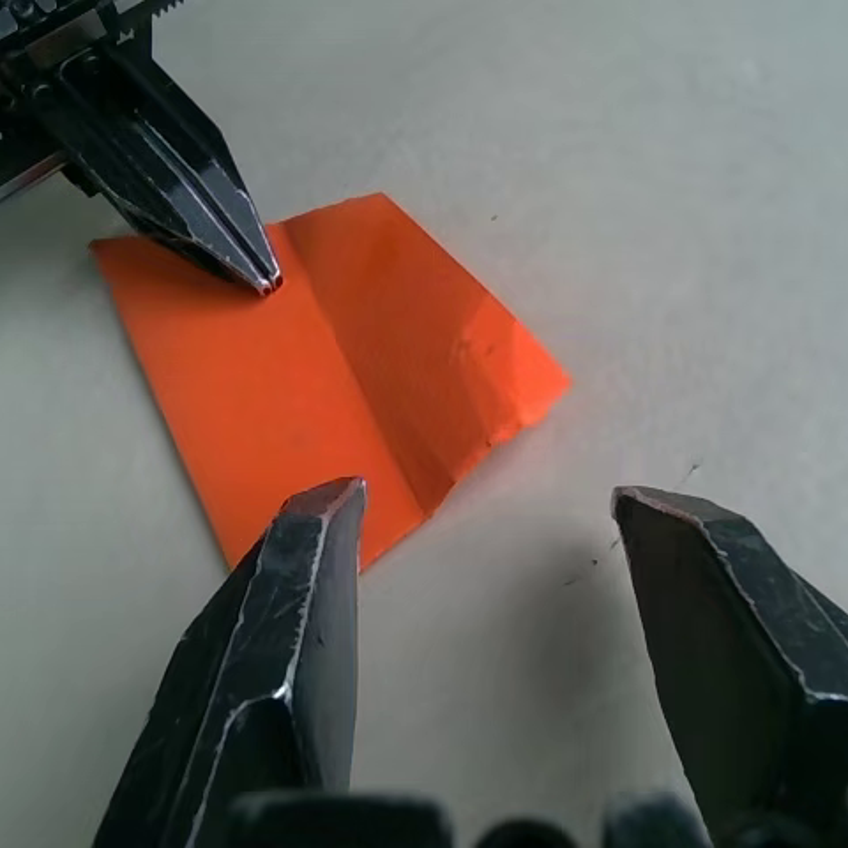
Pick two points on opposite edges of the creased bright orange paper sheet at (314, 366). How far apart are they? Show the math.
Real span ≈ 7.9 cm
Edge pixels: (169, 430), (488, 291)
Span in the image = √((488 - 169)² + (430 - 291)²) = 348 px
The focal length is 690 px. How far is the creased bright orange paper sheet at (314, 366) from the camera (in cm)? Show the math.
Depth = focal length × real span / span in the image = 690 × 7.9 / 348 = 15.7 cm
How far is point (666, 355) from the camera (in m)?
0.123
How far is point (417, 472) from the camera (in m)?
0.129
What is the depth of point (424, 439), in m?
0.131
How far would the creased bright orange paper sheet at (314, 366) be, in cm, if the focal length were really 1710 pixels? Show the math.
Depth = focal length × real span / span in the image = 1710 × 7.9 / 348 = 38.8 cm
